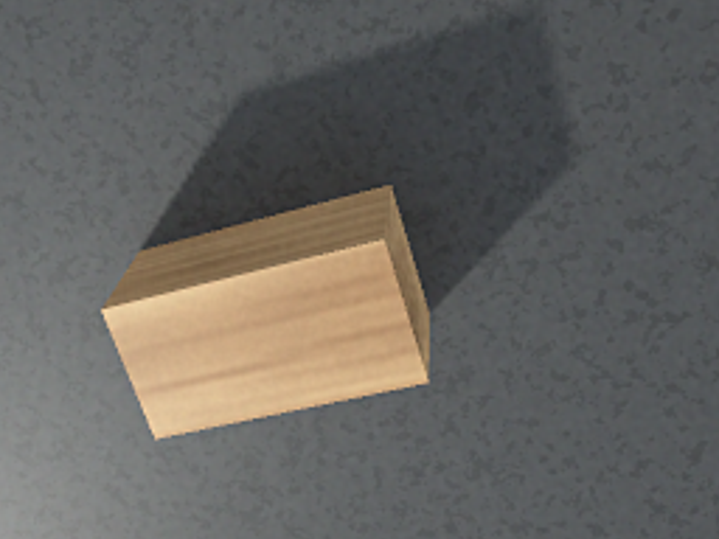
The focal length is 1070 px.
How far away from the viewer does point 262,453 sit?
227 millimetres

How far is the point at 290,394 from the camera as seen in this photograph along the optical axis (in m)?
0.190

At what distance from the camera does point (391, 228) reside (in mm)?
188

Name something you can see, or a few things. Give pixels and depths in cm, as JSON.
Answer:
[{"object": "block", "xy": [273, 315], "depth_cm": 18.4}]

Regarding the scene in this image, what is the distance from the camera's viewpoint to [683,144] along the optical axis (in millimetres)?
195

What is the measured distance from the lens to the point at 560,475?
0.736 feet

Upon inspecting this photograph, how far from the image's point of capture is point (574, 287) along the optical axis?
0.680ft

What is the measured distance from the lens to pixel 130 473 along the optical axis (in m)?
0.232
